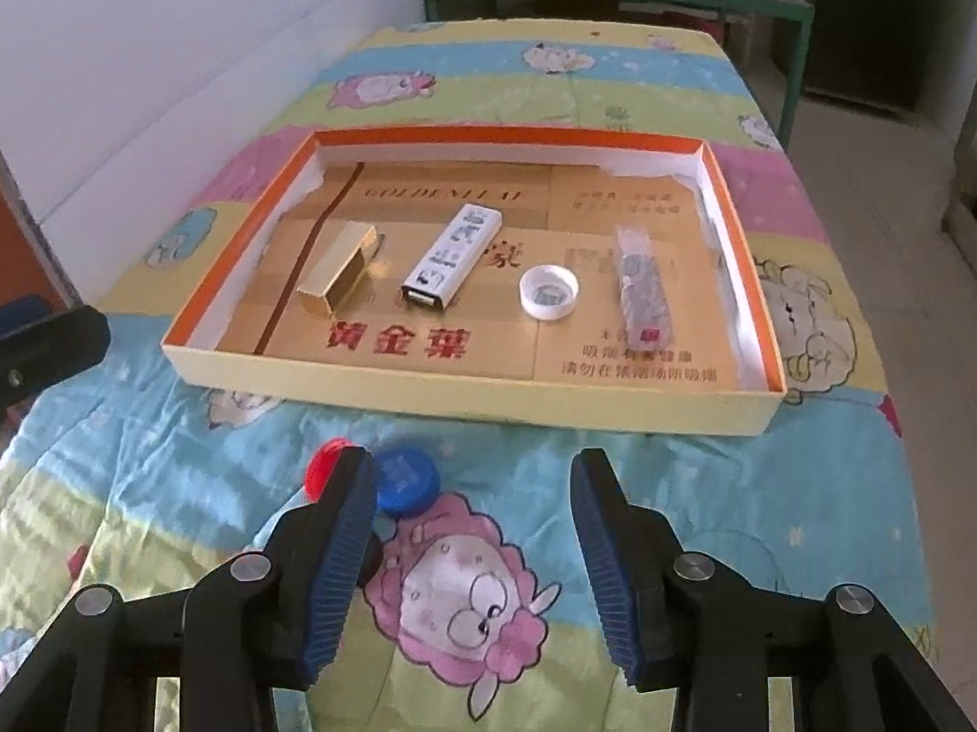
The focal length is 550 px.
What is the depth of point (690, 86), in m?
0.51
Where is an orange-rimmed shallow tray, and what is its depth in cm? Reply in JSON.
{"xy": [471, 391], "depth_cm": 22.9}
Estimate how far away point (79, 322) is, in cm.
13.1
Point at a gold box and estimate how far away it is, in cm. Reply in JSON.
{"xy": [342, 271], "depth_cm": 29.7}
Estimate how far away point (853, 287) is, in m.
1.01
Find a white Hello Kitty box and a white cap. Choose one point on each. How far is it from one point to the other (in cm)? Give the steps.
White Hello Kitty box: pixel (453, 253), depth ≈ 30.6 cm
White cap: pixel (548, 291), depth ≈ 29.5 cm
Offset across the image ≈ 5.6 cm
Depth offset = 30.6 − 29.5 = 1.1 cm
Distance = √(offset across the image² + depth offset²) = √(5.6² + 1.1²) = 5.7 cm
